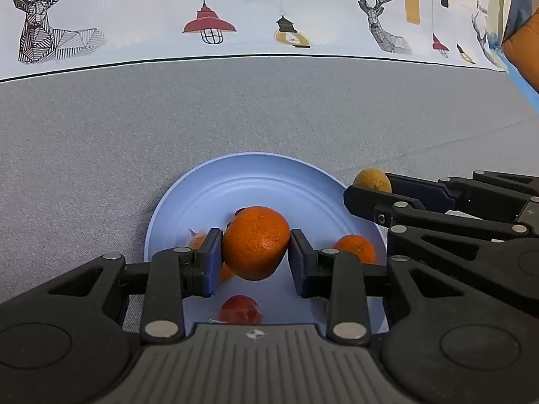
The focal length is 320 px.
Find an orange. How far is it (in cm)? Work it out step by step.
Location: (258, 235)
Edge pixels: (238, 275), (271, 209)
Apparent size = √((271 - 238)² + (275 - 209)²) = 74 px
Physical size ≈ 3.4 cm
Distance from the camera = focal length × physical size / apparent size = 320 × 3.4 / 74 = 14.7 cm
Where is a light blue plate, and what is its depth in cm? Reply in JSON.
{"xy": [203, 200], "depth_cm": 26.5}
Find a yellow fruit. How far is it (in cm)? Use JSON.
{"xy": [373, 179], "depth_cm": 19.4}
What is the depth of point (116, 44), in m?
0.380
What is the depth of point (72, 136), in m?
0.279
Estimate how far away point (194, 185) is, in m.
0.261
